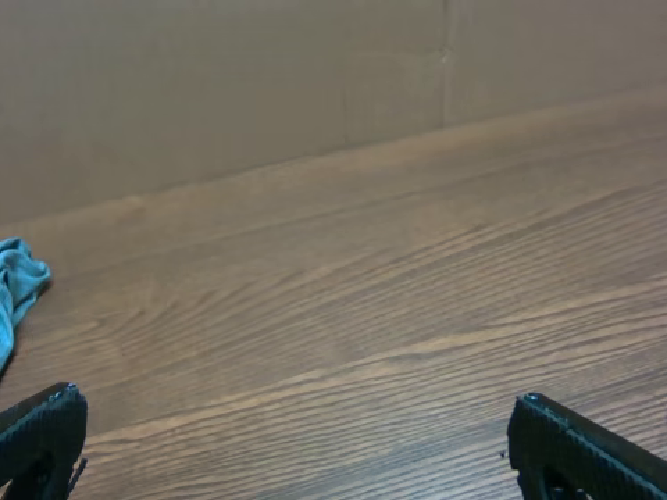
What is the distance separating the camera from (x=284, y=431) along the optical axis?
277mm

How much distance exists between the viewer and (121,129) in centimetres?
54.1

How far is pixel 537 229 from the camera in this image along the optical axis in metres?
0.434

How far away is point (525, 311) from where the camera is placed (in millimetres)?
347

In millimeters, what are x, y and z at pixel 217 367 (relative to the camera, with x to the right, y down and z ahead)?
(-85, 86, 323)

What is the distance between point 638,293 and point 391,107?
394mm

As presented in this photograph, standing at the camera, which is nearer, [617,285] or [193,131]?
[617,285]

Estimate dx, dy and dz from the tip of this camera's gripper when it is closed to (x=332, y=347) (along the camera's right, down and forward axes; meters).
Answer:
(0.007, 0.038, 0.236)

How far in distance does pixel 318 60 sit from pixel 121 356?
1.395 ft

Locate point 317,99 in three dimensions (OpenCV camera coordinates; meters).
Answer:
(-0.022, -0.199, 0.597)

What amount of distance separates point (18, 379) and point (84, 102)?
1.106ft

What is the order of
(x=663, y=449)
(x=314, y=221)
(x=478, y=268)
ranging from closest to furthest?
(x=663, y=449), (x=478, y=268), (x=314, y=221)

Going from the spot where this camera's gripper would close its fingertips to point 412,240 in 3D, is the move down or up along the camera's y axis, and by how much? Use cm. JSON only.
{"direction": "up", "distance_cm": 4.3}

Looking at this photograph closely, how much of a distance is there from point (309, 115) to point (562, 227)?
338mm

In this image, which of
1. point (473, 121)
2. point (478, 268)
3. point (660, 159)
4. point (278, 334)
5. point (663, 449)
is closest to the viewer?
point (663, 449)

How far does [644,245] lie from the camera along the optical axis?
1.321 ft

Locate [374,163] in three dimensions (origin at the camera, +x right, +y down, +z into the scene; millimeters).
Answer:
(52, -112, 591)

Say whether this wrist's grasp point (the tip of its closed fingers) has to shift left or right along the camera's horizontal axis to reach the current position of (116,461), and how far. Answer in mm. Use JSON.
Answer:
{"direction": "left", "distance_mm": 125}

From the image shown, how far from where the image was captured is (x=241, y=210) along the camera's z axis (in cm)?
51.9

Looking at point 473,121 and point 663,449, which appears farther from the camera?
point 473,121

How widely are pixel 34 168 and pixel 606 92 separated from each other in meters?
0.830

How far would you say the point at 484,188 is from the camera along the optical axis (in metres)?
0.511

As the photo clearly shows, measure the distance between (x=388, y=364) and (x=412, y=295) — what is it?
0.076 m

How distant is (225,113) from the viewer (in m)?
0.570

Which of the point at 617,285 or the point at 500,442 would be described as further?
the point at 617,285

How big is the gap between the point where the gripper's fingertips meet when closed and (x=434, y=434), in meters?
0.201

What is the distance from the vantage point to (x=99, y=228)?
0.515m
